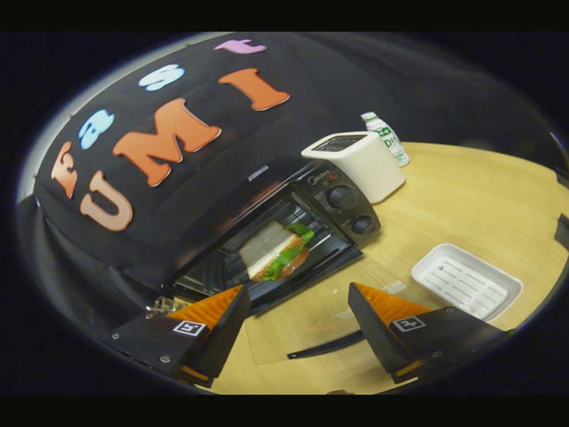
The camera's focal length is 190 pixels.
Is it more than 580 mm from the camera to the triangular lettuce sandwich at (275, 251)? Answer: No.
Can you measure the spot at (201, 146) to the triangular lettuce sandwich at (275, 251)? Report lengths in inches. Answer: From the spot at (201, 146) to the triangular lettuce sandwich at (275, 251) it is 20.6 in.
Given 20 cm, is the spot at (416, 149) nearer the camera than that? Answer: No.
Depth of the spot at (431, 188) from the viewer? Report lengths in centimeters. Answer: The distance from the camera to the spot at (431, 188) is 28.9 cm.
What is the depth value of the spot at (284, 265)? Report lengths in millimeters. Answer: The depth of the spot at (284, 265) is 269 mm.
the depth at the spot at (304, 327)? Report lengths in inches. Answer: Relative to the camera, the spot at (304, 327) sits at a depth of 10.2 in.
